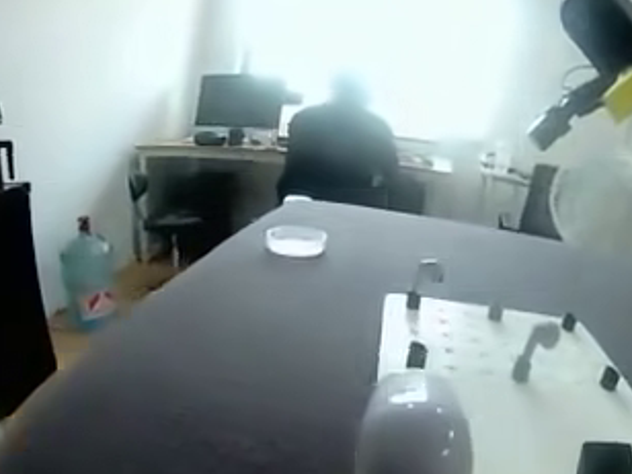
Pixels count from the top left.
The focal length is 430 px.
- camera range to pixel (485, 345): 25 centimeters.
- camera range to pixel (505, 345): 25 centimeters.
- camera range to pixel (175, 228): 195 centimeters.
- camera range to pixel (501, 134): 251 centimeters.
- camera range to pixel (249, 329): 27 centimeters.
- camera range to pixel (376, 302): 32 centimeters.
